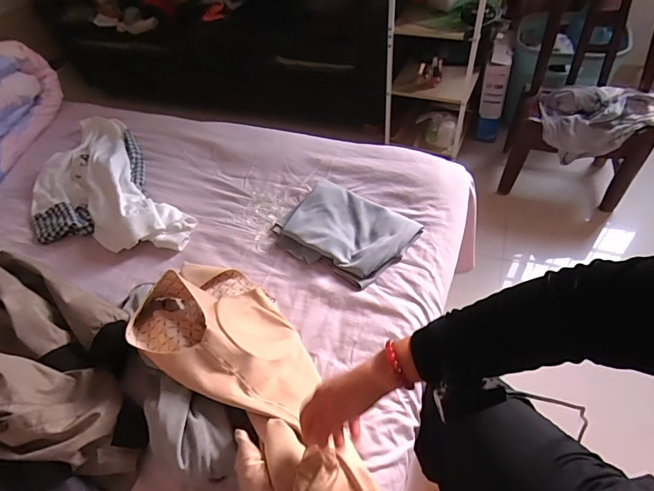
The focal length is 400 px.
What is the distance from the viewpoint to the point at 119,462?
0.562 metres

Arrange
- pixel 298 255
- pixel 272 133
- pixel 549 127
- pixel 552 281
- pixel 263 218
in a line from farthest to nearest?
1. pixel 549 127
2. pixel 272 133
3. pixel 263 218
4. pixel 298 255
5. pixel 552 281

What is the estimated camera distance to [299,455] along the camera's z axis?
0.501m

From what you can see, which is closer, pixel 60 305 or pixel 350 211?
pixel 60 305

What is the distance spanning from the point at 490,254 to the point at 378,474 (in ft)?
3.691

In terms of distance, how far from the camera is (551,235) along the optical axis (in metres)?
1.521

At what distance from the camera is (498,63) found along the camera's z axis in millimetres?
1712

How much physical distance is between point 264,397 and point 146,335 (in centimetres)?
22.9

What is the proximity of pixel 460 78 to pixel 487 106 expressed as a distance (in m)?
0.284

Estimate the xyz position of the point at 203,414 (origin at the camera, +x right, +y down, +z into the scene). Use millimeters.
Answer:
(-168, 229, 550)

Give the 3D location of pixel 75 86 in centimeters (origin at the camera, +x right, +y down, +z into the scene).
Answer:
(-147.3, -92.8, 236.7)

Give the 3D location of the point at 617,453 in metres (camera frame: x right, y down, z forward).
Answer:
(0.494, 0.353, 0.687)

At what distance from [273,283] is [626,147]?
1318mm

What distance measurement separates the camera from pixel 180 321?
0.638 meters

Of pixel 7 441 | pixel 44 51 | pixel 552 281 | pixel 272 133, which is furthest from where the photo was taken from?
pixel 44 51

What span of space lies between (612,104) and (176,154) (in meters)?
1.415

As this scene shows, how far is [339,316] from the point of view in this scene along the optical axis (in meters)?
0.706

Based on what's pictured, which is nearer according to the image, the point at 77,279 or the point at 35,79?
the point at 77,279

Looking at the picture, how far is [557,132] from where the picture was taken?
1384 millimetres

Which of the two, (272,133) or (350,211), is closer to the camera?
(350,211)

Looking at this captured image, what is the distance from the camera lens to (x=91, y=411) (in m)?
0.561

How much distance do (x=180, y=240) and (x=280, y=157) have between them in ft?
1.031

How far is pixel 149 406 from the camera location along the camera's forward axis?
1.859 feet
